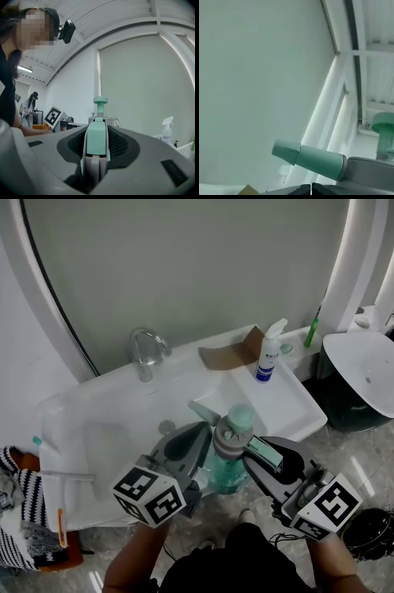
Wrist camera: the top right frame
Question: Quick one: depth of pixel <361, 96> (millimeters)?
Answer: ~2982 millimeters

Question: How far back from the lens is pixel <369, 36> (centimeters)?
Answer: ~182.7 centimeters

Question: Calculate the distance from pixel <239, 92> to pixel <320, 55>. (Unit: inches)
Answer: ~41.9 inches

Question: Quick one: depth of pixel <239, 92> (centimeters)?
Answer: ~72.3 centimeters

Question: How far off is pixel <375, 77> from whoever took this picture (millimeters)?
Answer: ~2465 millimeters

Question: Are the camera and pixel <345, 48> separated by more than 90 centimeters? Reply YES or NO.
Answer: YES

